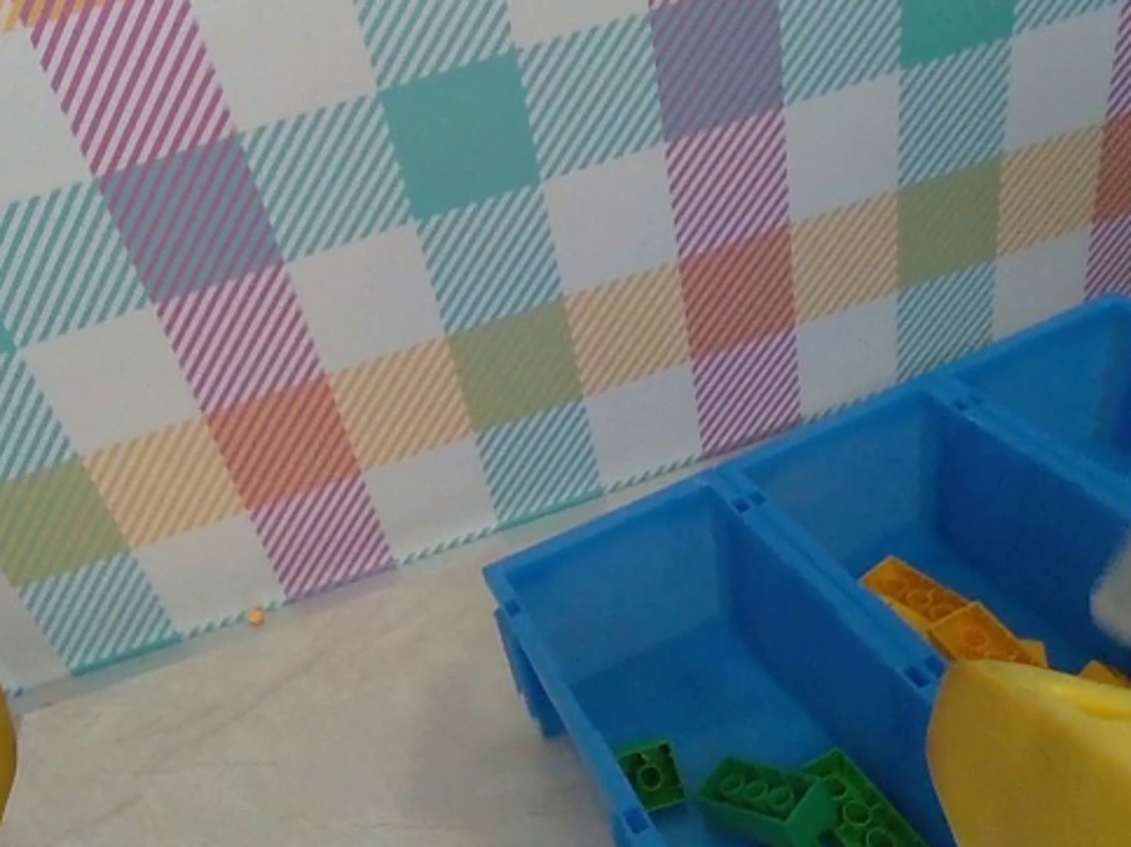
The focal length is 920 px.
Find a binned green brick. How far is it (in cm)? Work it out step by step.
Location: (778, 808)
Endpoints: (704, 784), (829, 823)
Size in the image = sqrt((829 - 704)**2 + (823 - 784)**2) = 131 px
Real size ~ 6.4 cm
Depth = focal length * real size / size in the image = 920 * 6.4 / 131 = 44.9 cm
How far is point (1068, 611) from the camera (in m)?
0.51
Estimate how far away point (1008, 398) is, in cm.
58.8
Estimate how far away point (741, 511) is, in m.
0.51
